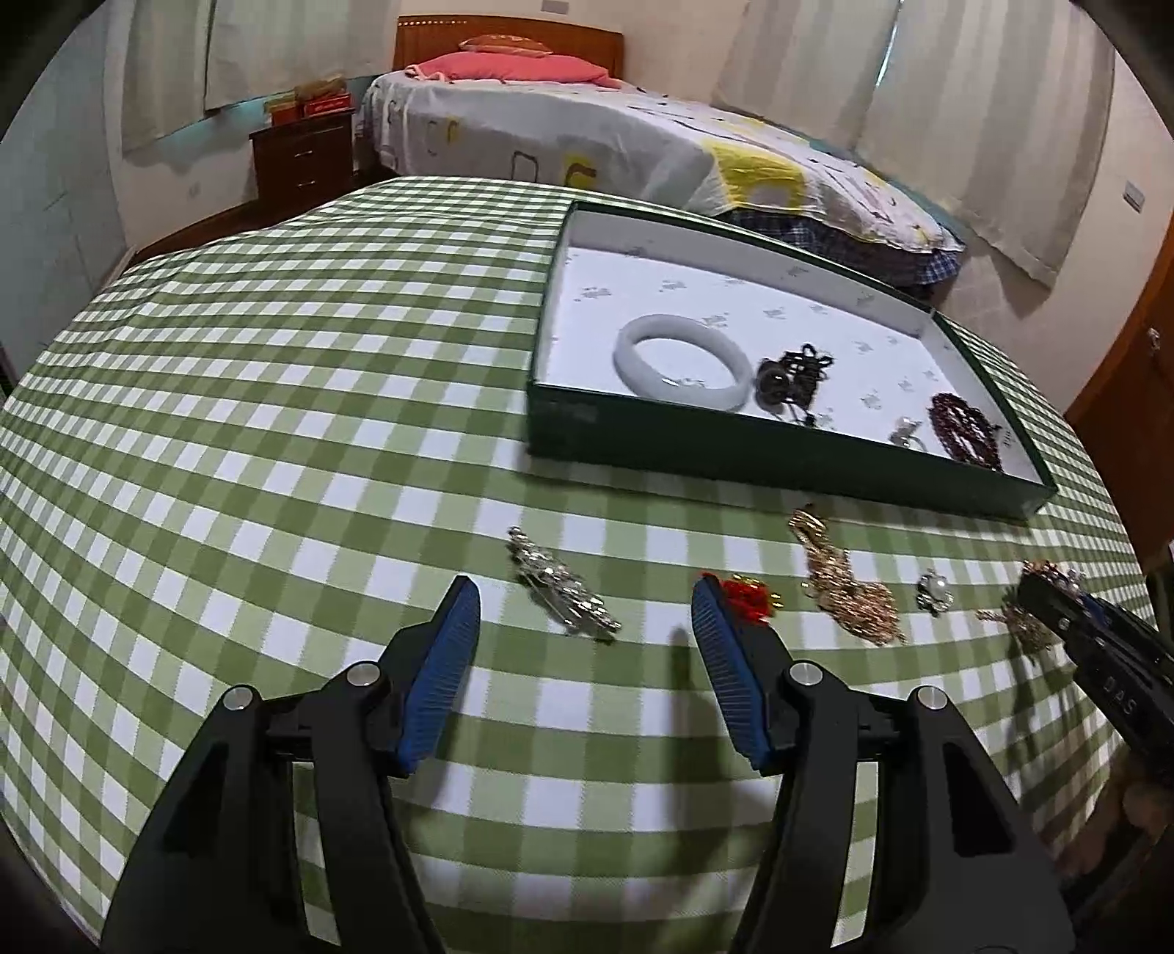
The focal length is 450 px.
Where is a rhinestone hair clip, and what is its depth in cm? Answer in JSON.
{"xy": [569, 597], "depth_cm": 13.2}
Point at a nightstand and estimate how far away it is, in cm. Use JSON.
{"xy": [303, 160], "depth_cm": 127.5}
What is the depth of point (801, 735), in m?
0.061
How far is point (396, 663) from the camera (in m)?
0.078
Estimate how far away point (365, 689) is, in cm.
6.8
